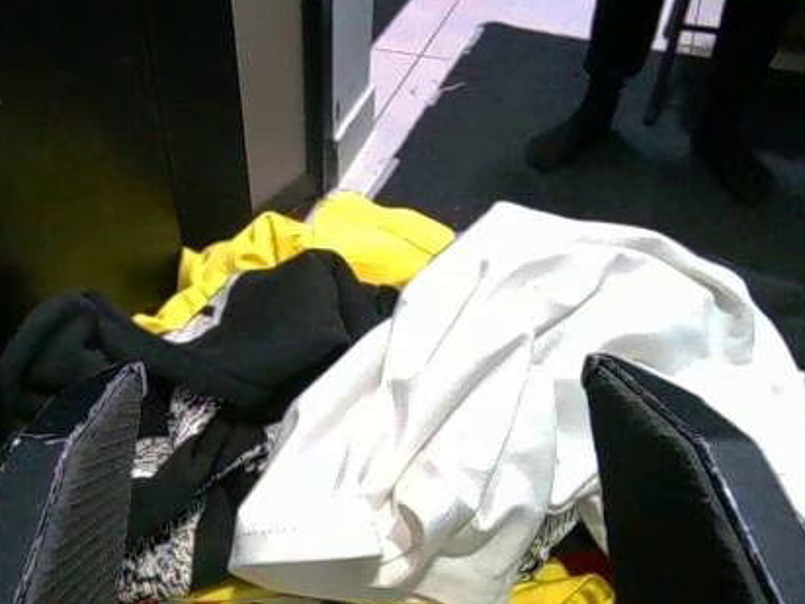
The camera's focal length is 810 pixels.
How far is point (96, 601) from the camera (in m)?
0.090
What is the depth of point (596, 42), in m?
1.324
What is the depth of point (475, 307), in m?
0.283
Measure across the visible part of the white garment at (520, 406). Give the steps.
Physical size: about 12.8 cm
Edges: (492, 209), (539, 538)
Size in the image = sqrt((539 - 492)^2 + (538 - 209)^2) = 332 px
